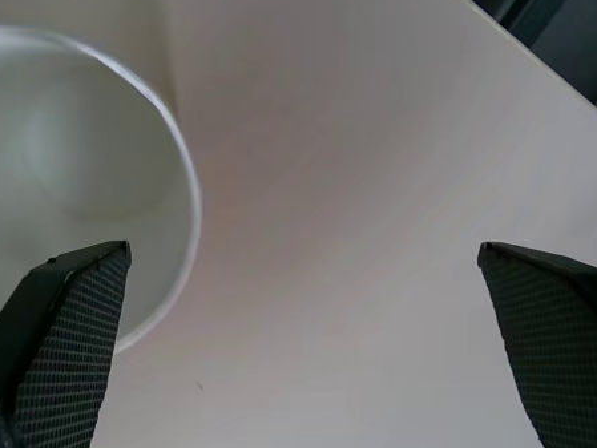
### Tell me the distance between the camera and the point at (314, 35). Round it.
roughly 7 inches

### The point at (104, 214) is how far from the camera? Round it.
roughly 7 inches

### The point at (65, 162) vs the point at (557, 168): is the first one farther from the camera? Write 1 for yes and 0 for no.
0

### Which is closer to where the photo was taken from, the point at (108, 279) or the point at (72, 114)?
the point at (108, 279)

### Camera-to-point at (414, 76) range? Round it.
roughly 8 inches

